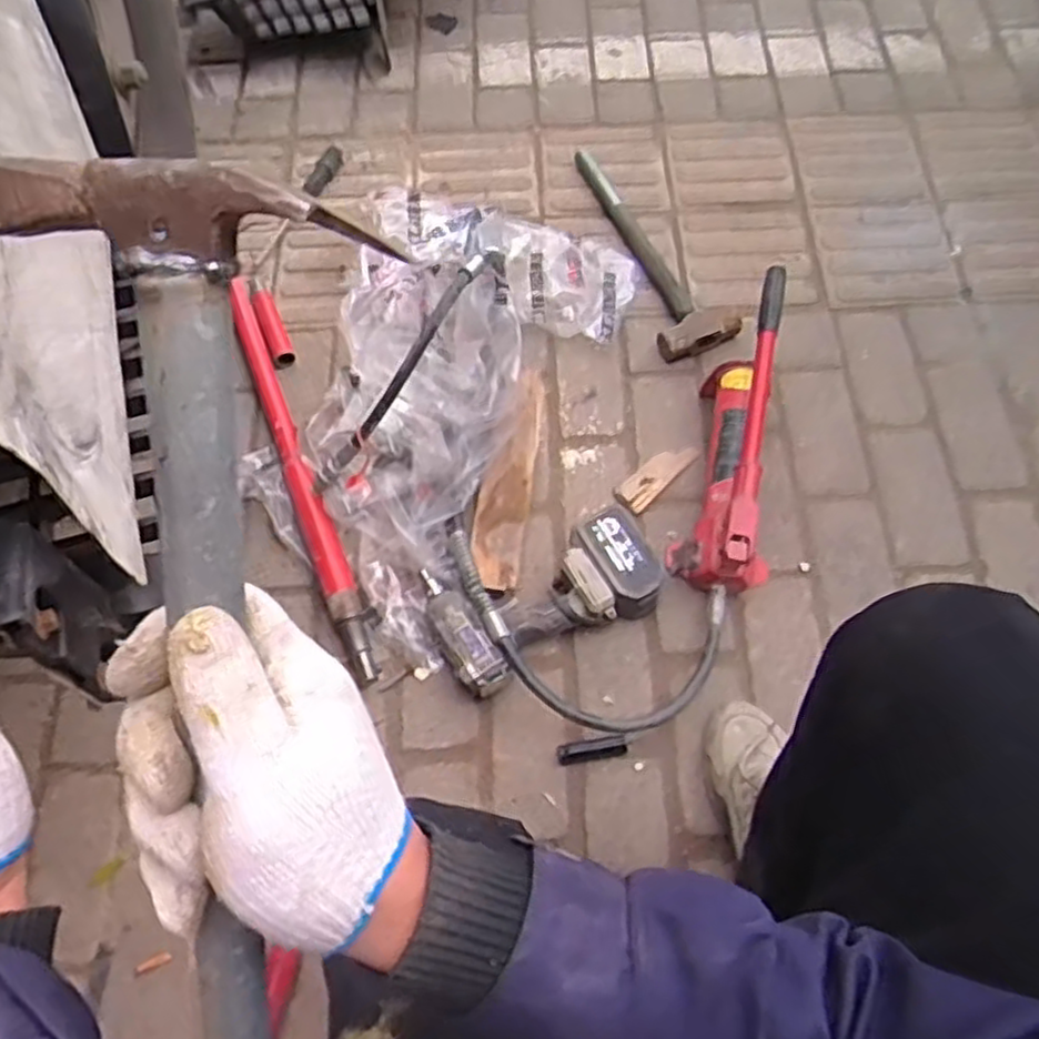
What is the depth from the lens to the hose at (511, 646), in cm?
91.8
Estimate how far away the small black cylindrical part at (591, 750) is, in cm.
89.4
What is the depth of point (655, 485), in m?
1.021
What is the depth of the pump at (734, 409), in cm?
98.0
